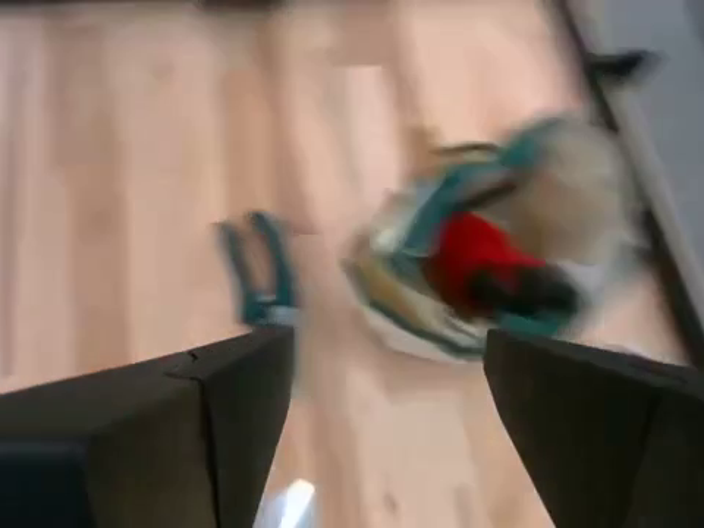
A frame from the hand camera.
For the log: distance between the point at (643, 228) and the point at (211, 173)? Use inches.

17.0

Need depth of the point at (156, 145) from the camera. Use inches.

17.6

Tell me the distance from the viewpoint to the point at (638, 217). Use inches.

19.0

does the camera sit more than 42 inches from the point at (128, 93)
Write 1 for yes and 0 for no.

0

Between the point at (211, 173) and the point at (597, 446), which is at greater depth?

point at (211, 173)

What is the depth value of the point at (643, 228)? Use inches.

18.9

